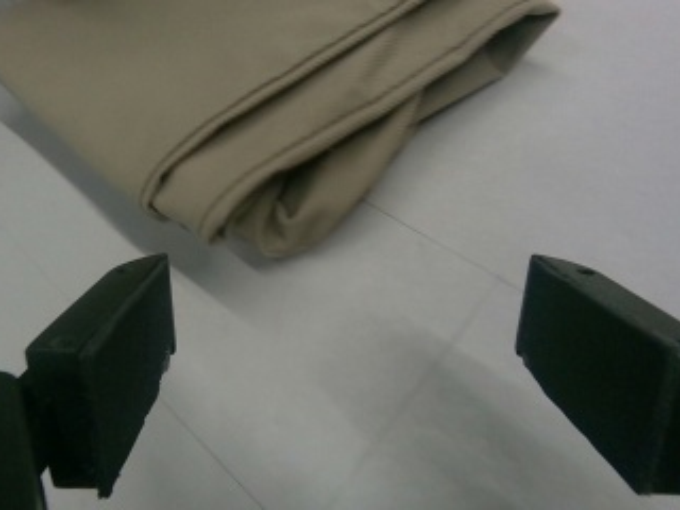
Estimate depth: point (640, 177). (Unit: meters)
0.160 meters

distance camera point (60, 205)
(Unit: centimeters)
18.1 centimeters

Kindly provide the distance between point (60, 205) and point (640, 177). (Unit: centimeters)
21.5 centimeters

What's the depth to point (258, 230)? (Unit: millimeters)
136 millimeters

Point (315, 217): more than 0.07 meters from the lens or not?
yes

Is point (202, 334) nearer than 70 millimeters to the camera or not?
no

